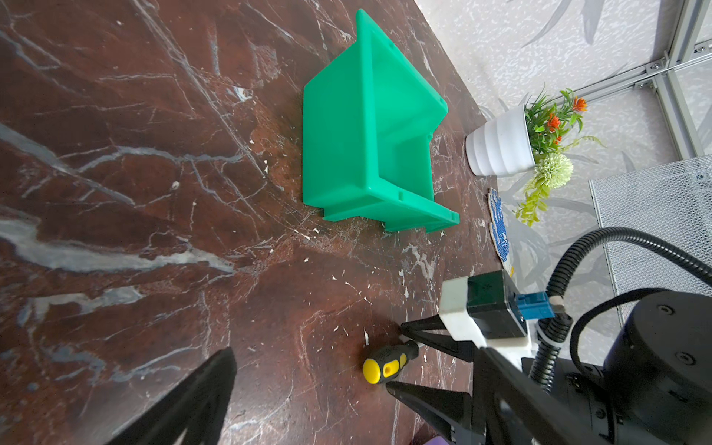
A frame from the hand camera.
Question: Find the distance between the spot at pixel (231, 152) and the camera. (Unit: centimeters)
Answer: Looks like 16.7 centimeters.

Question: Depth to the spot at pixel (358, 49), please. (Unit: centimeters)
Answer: That's 16.4 centimeters.

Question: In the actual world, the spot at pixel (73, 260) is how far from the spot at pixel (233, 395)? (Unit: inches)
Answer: Approximately 4.0 inches.

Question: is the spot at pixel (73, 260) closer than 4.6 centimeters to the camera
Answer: No

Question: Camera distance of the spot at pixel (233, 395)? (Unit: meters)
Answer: Estimated at 0.147 meters.

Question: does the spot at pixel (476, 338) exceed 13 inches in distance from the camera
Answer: No

